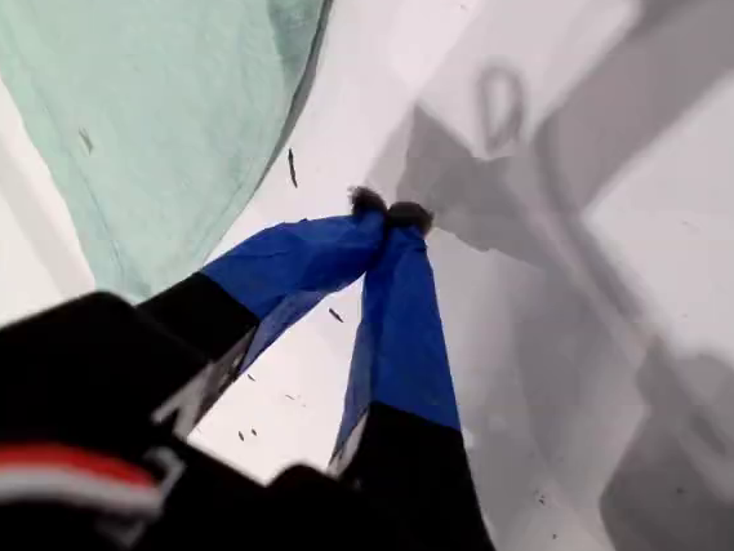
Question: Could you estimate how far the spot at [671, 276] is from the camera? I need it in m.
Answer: 0.143 meters

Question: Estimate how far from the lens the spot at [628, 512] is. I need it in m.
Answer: 0.163 meters

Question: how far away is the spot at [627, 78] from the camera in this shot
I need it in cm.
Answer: 13.9 centimeters

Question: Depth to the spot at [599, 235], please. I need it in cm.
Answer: 15.1 centimeters

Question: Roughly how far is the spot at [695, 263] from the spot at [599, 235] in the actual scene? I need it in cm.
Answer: 2.2 centimeters

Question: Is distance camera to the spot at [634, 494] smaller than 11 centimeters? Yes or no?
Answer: no

